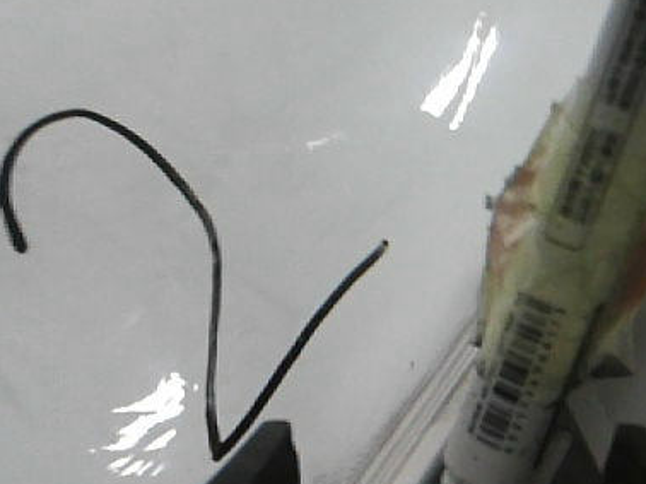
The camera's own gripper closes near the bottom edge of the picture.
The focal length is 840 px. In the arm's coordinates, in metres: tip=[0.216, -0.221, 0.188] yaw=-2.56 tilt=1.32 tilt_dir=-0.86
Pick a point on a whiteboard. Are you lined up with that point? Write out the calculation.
Whiteboard: pixel (245, 21)
Where the gripper would land if lowered straight down: (447, 483)
Offset right in the picture ≈ -0.062 m
Offset up in the picture ≈ 0.183 m
Picture right, in the arm's axes = (cos(yaw), sin(yaw)) = (cos(-2.56), sin(-2.56)) = (-0.836, -0.549)
Picture up, in the arm's axes = (-sin(yaw), cos(yaw)) = (0.549, -0.836)
Move = offset right · picture right + offset up · picture up = -0.062 · (-0.836, -0.549) + 0.183 · (0.549, -0.836) = (0.152, -0.119) m
Target = tip + move = (0.216, -0.221) + (0.152, -0.119) = (0.368, -0.340) m
Length of the move = √(0.152² + (-0.119)²) = 0.193 m
Lined up (within 0.02 m)? 0.193 ≥ 0.02, so no
